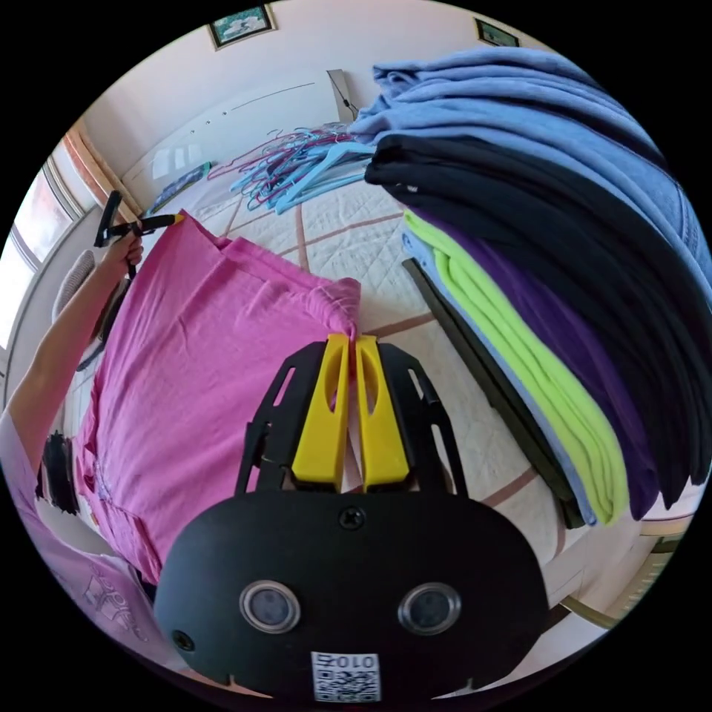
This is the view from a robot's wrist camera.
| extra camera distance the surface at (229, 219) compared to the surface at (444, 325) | 0.19 m |
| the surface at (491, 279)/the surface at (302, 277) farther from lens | The surface at (302, 277) |
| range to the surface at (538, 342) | 0.11 m |
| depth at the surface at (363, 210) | 0.29 m |
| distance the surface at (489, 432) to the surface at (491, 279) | 0.13 m |
